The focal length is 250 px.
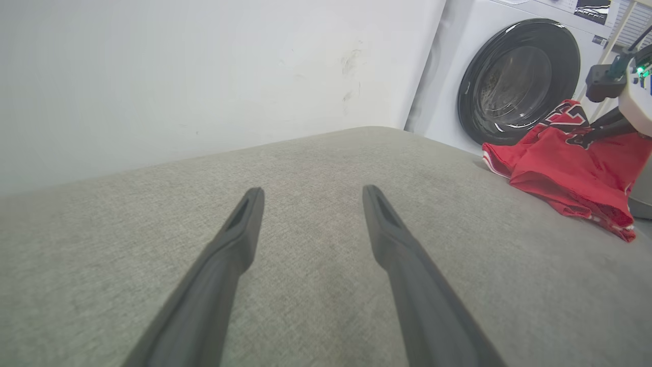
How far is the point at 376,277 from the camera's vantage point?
156 mm

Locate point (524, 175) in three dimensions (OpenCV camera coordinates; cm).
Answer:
(27.2, 0.1, 33.7)

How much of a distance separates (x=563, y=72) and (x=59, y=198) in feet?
3.897

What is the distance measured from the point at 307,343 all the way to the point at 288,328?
0.012 metres

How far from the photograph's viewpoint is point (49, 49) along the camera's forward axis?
26.7 centimetres

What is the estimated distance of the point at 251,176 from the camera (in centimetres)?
26.0

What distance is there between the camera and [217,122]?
462mm

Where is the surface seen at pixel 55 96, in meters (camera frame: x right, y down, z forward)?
(-0.327, -0.095, 0.286)

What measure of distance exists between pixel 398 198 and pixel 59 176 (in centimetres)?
43.4

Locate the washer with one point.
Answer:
(519,86)

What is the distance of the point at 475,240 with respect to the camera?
0.218 meters

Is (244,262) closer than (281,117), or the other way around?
(244,262)

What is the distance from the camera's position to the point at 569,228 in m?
0.274

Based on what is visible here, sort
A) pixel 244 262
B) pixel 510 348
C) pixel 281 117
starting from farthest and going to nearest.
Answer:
pixel 281 117 → pixel 510 348 → pixel 244 262

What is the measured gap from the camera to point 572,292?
178mm

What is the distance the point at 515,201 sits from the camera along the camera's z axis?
1.026ft

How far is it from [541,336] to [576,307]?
5.4 cm

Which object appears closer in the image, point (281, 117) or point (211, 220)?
point (211, 220)
